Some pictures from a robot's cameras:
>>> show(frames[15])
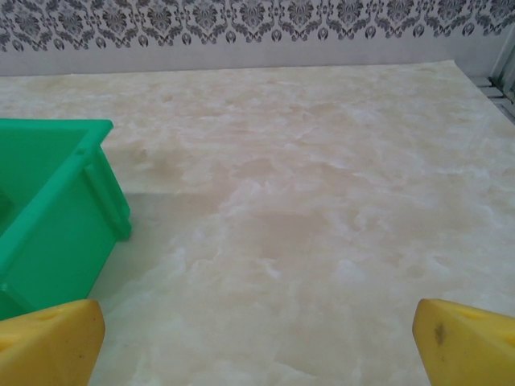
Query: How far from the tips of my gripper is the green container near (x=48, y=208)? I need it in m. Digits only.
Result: 0.119
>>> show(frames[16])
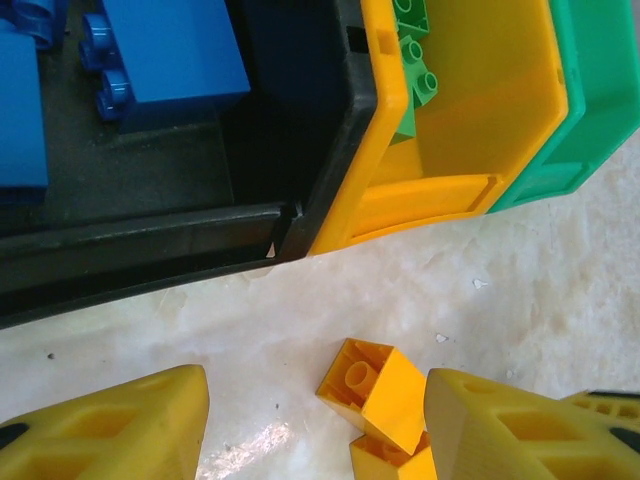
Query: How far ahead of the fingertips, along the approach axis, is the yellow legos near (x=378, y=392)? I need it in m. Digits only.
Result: 0.050
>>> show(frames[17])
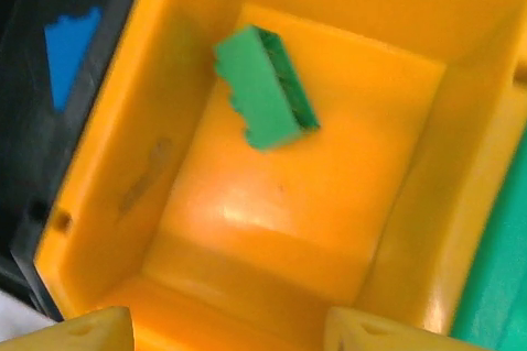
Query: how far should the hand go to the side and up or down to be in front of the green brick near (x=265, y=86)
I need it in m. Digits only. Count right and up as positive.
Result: [+0.015, +0.025]
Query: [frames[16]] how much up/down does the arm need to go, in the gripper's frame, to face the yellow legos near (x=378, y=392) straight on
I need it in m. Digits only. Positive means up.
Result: -0.055
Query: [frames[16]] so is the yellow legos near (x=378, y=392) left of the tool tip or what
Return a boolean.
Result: false
